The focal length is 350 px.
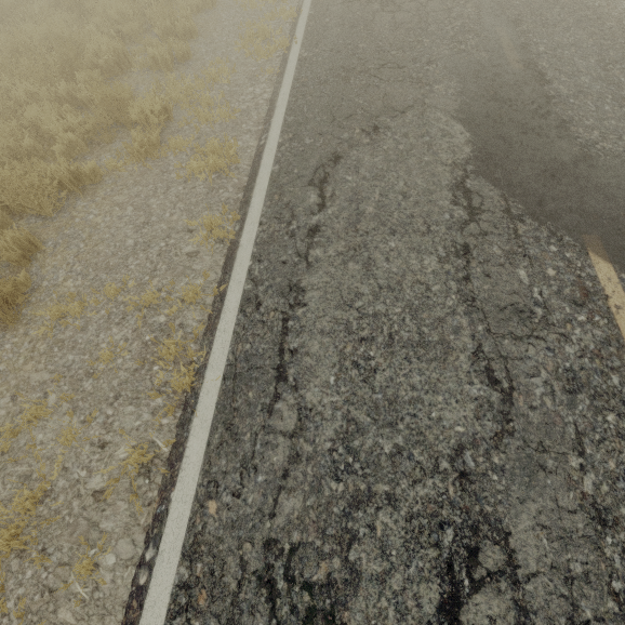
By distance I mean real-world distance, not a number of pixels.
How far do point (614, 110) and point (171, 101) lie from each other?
669cm

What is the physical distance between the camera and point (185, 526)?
2531 millimetres

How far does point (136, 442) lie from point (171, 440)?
0.34 meters

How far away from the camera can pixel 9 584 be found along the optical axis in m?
2.54

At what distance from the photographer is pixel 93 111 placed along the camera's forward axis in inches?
209

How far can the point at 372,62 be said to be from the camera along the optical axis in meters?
5.74

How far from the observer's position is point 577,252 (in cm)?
348

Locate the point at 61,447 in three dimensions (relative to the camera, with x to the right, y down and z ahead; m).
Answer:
(-2.17, 1.16, 3.01)

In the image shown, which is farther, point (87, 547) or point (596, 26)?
point (596, 26)

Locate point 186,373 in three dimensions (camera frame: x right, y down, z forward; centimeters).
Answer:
(-113, 55, 312)

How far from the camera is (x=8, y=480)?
2.89 meters

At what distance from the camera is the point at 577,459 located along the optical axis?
2.54 m

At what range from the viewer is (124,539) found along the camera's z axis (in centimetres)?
261

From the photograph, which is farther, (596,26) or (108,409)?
(596,26)

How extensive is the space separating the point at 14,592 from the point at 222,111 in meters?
5.94

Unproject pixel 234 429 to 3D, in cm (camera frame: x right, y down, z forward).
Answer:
(-64, 96, 285)

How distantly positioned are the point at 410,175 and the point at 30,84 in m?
6.41

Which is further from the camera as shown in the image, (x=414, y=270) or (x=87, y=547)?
(x=414, y=270)

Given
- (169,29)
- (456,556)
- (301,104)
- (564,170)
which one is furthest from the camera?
(169,29)

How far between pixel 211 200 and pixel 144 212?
34.2 inches

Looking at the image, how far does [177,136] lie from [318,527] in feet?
17.1

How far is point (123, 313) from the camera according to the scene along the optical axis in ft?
12.1

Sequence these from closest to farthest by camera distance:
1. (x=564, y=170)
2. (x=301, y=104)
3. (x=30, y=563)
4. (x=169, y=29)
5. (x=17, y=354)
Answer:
(x=30, y=563)
(x=17, y=354)
(x=564, y=170)
(x=301, y=104)
(x=169, y=29)
